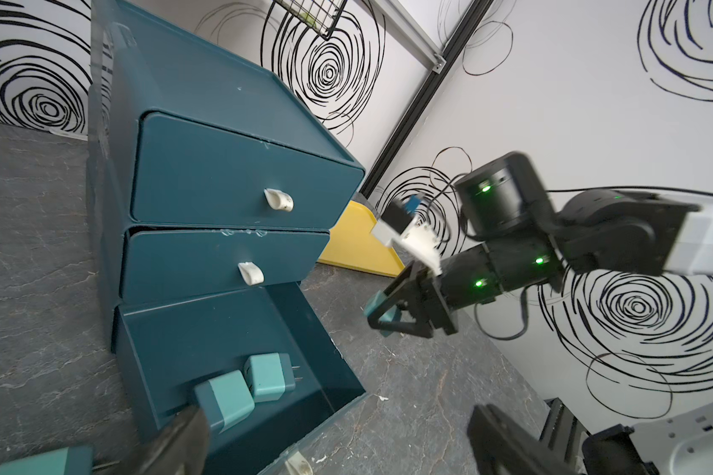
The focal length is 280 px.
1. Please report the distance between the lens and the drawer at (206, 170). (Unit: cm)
18.5 cm
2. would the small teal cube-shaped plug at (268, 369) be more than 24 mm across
yes
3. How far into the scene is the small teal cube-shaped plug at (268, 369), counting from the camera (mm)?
301 mm
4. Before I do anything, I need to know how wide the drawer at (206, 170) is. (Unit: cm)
6.9 cm
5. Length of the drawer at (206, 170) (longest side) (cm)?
17.8 cm
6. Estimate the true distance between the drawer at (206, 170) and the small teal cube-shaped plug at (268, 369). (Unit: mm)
201 mm
